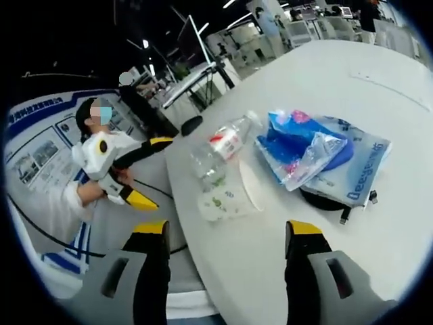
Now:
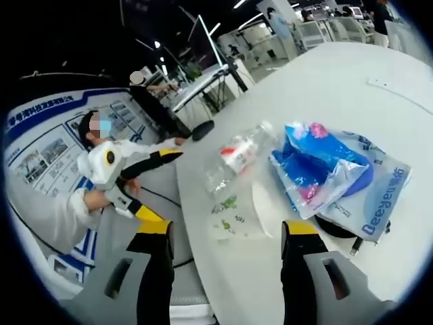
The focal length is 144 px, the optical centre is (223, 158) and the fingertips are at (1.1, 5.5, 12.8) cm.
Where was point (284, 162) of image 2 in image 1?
[269, 145]
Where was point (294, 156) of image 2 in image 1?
[278, 139]
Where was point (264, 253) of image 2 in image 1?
[256, 230]
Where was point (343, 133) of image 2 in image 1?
[323, 117]
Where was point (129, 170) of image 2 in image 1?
[121, 160]
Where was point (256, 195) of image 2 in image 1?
[244, 176]
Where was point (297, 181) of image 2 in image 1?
[281, 160]
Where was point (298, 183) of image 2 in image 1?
[283, 161]
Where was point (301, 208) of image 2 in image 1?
[286, 182]
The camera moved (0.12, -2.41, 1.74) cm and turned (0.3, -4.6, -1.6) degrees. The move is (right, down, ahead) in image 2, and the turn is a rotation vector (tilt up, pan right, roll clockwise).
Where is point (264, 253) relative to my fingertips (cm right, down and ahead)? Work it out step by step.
Same point in image 1: (256, 230)
Lens distortion: too large to triangulate
Estimated depth: about 15.4 cm
Right of the camera: about 5.3 cm
Down from the camera: about 12.5 cm
Offset = (right, down, depth) - fingertips = (5.3, 12.5, 15.4) - (1.1, 5.5, 12.8) = (4.2, 7.0, 2.6) cm
Between the fingers? no
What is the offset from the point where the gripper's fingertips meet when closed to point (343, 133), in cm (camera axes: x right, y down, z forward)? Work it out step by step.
Same point in image 1: (323, 117)
Lens distortion: too large to triangulate
Estimated depth: about 16.1 cm
Right of the camera: about 18.3 cm
Down from the camera: about -3.9 cm
Offset = (right, down, depth) - fingertips = (18.3, -3.9, 16.1) - (1.1, 5.5, 12.8) = (17.2, -9.4, 3.3) cm
Between the fingers? no
